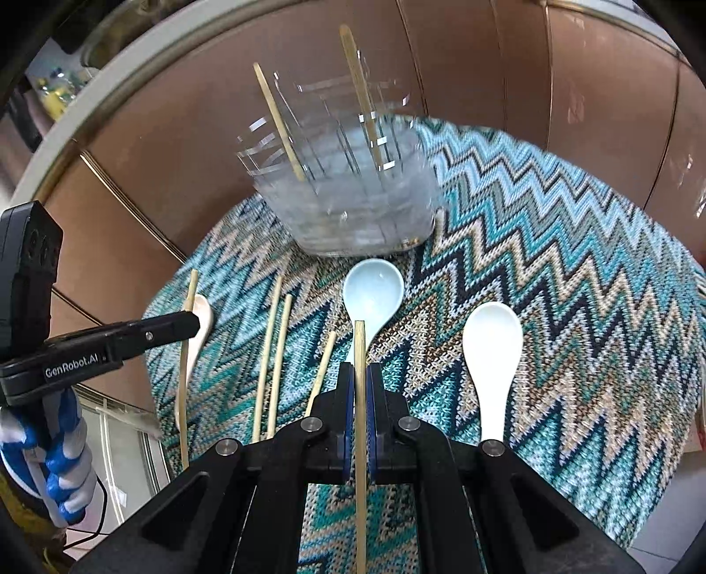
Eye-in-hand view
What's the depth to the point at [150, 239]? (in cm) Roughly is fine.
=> 37
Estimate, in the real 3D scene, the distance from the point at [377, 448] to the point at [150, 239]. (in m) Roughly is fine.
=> 0.50
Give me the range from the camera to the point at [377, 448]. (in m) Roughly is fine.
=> 0.07
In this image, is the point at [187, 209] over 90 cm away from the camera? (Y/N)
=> N
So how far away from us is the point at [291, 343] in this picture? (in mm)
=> 230
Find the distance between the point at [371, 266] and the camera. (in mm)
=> 217
